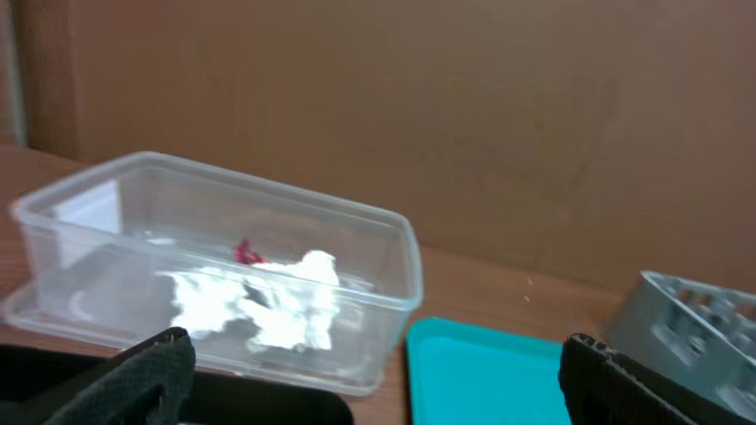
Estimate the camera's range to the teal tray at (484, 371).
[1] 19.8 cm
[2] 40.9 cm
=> [2] 40.9 cm
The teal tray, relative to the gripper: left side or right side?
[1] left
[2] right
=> [2] right
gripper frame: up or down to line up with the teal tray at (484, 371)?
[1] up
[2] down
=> [2] down
